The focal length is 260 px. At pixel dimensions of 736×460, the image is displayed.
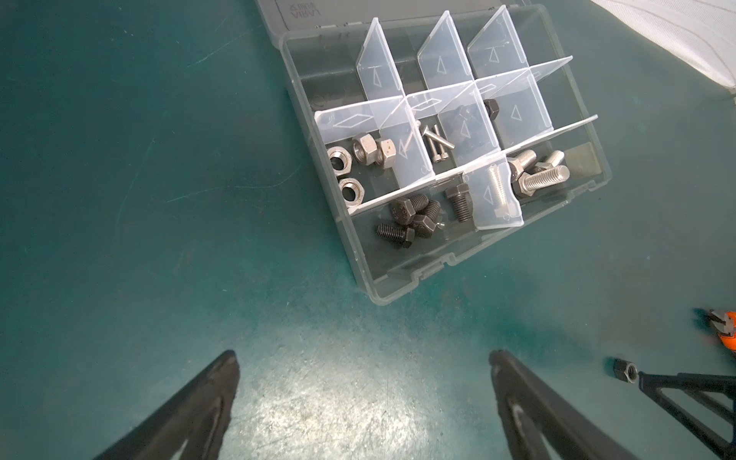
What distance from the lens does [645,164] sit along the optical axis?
0.374 m

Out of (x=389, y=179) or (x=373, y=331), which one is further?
(x=389, y=179)

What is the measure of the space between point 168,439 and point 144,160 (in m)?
0.192

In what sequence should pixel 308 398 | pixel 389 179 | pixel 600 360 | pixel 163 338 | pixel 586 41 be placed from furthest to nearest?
pixel 586 41
pixel 600 360
pixel 389 179
pixel 308 398
pixel 163 338

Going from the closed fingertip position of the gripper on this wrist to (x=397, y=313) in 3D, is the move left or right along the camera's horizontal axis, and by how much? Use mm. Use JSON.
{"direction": "right", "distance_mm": 31}

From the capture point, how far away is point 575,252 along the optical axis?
306mm

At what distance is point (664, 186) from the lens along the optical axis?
38.0cm

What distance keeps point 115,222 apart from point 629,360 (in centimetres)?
52.9

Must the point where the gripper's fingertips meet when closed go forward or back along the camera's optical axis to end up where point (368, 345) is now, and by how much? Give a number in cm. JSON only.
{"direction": "forward", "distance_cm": 12.4}

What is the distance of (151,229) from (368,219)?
0.535 feet

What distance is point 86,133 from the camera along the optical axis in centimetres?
18.0

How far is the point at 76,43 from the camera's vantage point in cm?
18.6

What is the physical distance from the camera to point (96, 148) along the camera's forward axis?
7.10 inches

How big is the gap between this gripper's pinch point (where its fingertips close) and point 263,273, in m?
0.133

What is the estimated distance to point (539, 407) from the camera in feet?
0.232

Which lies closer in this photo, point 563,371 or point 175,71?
point 175,71

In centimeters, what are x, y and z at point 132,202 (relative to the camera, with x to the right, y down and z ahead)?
(-16.3, -1.3, 18.2)

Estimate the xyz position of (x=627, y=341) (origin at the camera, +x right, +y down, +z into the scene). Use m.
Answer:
(0.319, 0.134, 0.311)

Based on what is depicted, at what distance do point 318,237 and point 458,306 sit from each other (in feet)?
0.486

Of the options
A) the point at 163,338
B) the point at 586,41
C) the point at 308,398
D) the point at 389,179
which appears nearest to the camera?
the point at 163,338

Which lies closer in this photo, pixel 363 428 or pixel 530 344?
pixel 363 428

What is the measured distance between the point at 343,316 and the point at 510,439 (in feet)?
0.480

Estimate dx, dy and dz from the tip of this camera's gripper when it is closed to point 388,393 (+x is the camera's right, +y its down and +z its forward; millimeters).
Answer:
(22, 83, 124)

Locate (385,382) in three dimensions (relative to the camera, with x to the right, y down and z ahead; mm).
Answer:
(18, 126, 218)

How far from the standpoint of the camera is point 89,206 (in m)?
0.175

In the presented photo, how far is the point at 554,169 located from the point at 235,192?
0.296 m

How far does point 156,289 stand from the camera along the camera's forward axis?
18.0cm
